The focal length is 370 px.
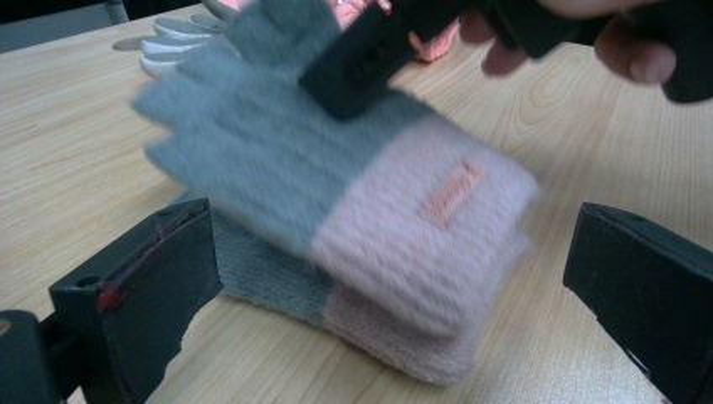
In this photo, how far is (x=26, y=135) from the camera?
245 millimetres

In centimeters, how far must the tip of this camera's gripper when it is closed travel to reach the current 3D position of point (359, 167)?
2.4

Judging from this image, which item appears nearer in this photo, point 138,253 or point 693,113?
point 138,253

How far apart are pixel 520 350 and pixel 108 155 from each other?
247 millimetres

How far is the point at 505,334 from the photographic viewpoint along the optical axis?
0.444ft

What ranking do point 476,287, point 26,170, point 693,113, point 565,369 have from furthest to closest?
point 693,113, point 26,170, point 565,369, point 476,287

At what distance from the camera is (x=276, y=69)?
145 mm

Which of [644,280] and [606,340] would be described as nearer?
[644,280]

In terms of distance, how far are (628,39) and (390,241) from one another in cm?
11.4

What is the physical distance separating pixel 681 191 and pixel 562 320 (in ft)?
0.41

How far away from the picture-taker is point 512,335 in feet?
0.44

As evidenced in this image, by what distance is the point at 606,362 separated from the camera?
127mm

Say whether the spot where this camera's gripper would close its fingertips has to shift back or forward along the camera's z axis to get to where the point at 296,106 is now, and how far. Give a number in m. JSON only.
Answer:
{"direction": "forward", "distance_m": 0.021}

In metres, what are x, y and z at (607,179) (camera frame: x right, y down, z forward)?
(0.142, -0.013, 0.205)

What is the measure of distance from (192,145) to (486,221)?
10.3 cm

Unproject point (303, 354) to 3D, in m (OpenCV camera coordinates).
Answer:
(-0.019, 0.054, 0.130)

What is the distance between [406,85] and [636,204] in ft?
0.59

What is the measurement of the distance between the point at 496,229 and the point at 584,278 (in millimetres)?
30

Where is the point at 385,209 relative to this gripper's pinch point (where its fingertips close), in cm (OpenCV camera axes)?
(0.0, -0.5, 0.2)

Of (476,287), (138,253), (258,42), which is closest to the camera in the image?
(138,253)

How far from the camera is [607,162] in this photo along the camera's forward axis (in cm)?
21.7

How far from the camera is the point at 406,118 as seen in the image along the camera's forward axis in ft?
0.44

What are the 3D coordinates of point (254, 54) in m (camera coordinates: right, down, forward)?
(-0.041, -0.060, 0.148)

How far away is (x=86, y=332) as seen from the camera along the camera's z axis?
0.06 meters

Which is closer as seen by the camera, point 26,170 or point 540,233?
point 540,233

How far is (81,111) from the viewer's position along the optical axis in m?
0.27

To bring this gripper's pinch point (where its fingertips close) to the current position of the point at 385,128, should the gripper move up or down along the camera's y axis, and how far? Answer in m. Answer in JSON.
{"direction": "up", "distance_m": 0.034}
